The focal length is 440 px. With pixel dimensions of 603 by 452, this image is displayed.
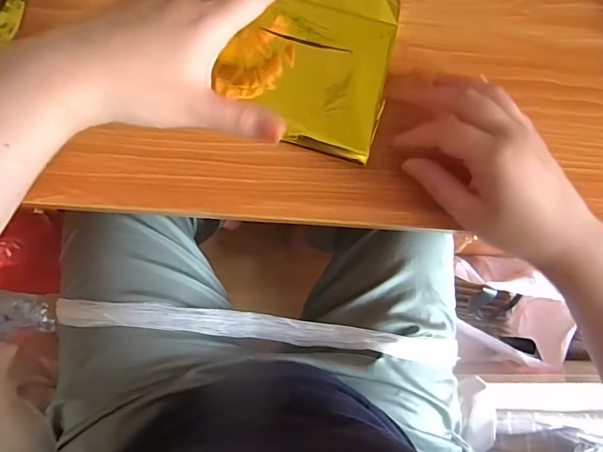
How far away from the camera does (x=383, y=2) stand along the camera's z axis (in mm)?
342

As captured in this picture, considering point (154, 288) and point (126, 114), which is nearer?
point (126, 114)

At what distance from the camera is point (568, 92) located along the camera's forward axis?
36.4 centimetres

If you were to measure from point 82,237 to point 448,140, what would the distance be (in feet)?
1.380

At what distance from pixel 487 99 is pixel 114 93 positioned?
0.229 metres

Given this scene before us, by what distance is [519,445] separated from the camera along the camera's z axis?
2.197 ft

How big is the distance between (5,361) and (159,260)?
0.249m

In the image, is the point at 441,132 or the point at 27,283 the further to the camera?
the point at 27,283

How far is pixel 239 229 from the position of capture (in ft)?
3.413

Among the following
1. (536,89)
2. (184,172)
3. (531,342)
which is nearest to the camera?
(184,172)

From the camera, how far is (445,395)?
0.543 metres

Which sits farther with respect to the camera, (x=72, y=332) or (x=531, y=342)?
(x=531, y=342)

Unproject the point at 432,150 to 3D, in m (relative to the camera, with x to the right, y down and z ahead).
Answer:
(0.092, -0.053, 0.302)

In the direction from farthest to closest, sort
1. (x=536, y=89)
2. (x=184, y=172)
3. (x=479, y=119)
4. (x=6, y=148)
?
1. (x=536, y=89)
2. (x=184, y=172)
3. (x=479, y=119)
4. (x=6, y=148)

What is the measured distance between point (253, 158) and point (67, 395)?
0.370m

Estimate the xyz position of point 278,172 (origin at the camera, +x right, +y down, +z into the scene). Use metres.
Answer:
(-0.016, -0.040, 0.330)

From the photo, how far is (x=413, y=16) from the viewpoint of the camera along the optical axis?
1.160 ft

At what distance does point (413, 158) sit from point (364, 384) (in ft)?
0.960

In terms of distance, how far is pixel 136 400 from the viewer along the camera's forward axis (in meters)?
0.479

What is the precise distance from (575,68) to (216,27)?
0.992 feet

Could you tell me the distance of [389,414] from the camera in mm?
504

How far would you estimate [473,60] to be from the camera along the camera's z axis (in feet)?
1.165

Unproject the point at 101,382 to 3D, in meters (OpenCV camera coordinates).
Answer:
(-0.220, 0.172, 0.499)
